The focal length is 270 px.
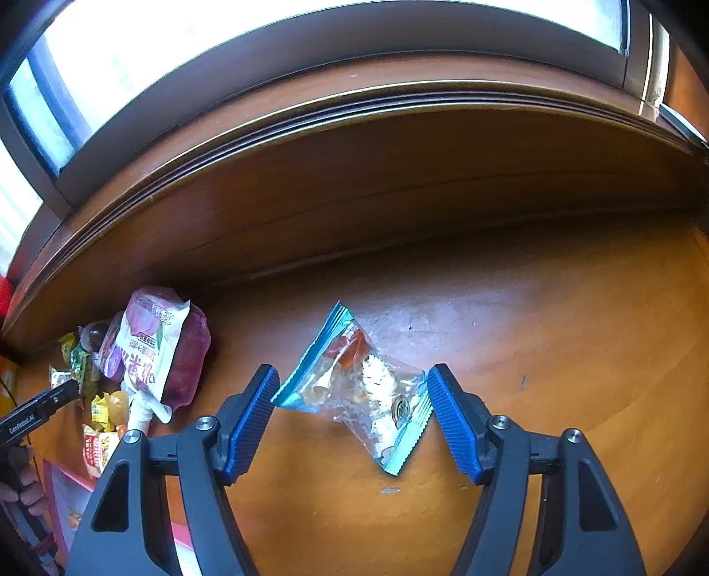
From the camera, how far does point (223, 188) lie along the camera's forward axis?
0.359ft

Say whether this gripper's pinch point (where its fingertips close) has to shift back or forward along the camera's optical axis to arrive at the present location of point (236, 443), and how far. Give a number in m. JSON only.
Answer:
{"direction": "back", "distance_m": 0.064}

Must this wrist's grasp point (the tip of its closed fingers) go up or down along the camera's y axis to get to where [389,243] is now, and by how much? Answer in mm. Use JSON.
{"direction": "up", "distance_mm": 70}

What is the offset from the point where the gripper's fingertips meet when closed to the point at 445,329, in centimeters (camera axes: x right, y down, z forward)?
(4.3, -2.1, 0.4)

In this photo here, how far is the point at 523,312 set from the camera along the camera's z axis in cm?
12.7

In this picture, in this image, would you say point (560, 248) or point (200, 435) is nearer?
point (200, 435)

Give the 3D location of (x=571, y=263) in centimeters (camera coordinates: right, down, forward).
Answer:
(13.5, -2.1, 13.3)

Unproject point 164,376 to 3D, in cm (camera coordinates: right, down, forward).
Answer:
(-10.2, 4.2, 11.5)

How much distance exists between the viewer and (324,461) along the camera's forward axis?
0.116 meters

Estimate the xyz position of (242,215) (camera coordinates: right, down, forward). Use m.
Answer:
(-0.059, -0.042, 0.128)

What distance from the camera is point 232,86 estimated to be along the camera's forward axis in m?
0.153

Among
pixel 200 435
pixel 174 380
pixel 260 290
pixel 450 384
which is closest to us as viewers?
pixel 200 435

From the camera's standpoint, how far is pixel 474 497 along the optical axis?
92 millimetres

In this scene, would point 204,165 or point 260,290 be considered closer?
point 204,165

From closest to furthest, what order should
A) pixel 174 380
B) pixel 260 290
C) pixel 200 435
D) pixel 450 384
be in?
pixel 200 435
pixel 450 384
pixel 174 380
pixel 260 290

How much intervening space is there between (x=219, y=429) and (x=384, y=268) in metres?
0.123

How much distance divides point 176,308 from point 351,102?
136 mm

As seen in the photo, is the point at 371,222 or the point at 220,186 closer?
the point at 220,186

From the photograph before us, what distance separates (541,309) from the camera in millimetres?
125

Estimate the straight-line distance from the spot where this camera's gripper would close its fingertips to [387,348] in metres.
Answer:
0.019

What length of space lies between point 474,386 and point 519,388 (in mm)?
24

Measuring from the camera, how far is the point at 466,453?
0.064 m

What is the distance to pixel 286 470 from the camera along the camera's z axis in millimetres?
116

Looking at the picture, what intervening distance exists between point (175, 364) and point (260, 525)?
0.098 metres

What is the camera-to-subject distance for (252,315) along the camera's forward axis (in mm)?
169

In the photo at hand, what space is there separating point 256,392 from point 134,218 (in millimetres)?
116
